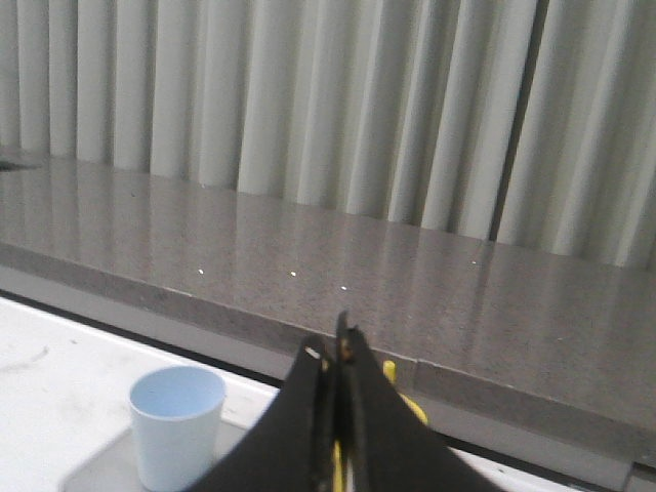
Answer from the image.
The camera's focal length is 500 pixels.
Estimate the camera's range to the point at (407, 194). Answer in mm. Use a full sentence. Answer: The point at (407, 194) lies at roughly 1180 mm from the camera.
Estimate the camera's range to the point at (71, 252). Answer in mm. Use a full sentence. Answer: The point at (71, 252) lies at roughly 766 mm from the camera.
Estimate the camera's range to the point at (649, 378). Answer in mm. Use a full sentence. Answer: The point at (649, 378) lies at roughly 575 mm from the camera.
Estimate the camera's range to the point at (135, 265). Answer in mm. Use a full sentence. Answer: The point at (135, 265) lies at roughly 742 mm from the camera.
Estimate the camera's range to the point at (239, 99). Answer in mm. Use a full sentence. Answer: The point at (239, 99) lies at roughly 1337 mm from the camera.
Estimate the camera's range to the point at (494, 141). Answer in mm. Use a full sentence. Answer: The point at (494, 141) lies at roughly 1060 mm from the camera.
